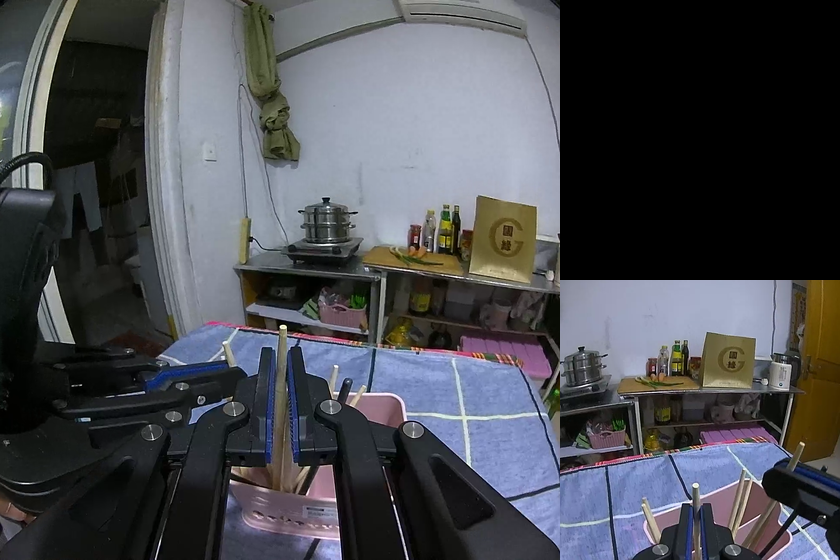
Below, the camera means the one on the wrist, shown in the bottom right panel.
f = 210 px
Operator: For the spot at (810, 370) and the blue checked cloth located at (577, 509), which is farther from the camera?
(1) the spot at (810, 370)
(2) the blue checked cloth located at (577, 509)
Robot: 1
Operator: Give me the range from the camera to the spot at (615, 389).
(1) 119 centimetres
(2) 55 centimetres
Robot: 1
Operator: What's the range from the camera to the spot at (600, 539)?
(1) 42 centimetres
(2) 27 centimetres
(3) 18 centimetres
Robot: 2
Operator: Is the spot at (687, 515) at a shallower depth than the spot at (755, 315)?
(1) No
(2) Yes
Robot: 2
